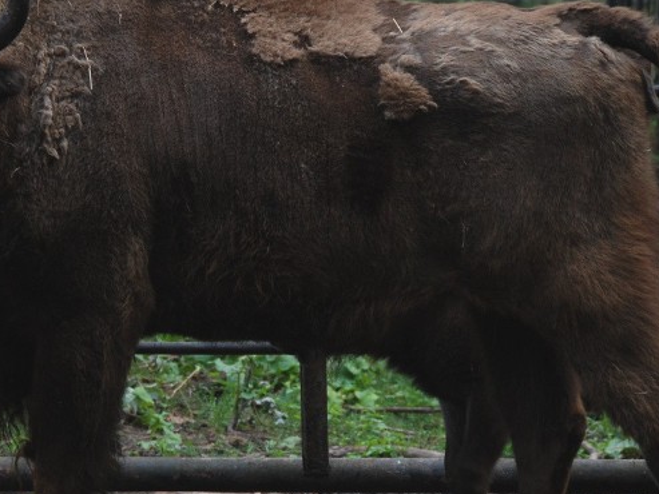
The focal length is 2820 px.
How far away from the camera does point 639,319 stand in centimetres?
837

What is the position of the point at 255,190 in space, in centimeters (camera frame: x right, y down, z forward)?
(-23, -18, 869)

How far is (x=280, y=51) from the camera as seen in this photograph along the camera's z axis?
8.80 metres

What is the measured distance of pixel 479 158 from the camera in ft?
27.8

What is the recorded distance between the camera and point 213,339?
9.34 m

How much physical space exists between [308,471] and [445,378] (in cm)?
64

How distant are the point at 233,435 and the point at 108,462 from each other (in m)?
4.93

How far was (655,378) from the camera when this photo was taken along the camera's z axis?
833 cm

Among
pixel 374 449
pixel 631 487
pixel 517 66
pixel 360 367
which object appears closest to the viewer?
pixel 517 66

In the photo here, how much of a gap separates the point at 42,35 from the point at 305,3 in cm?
88

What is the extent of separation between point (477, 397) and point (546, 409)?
1.06m

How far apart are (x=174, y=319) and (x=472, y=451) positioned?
1.66 meters

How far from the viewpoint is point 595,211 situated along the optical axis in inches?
331

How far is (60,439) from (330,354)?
103 cm

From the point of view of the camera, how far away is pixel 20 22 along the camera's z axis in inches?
316

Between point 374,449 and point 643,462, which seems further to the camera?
point 374,449

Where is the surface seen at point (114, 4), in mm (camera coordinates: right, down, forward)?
(-680, -766, 8893)

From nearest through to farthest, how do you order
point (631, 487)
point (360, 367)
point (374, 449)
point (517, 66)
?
point (517, 66), point (631, 487), point (374, 449), point (360, 367)

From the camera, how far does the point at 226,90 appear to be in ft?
28.8

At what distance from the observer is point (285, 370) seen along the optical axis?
49.4ft

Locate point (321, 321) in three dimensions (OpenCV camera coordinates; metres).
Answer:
(-0.03, 0.23, 8.87)

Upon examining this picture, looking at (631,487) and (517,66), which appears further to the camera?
(631,487)
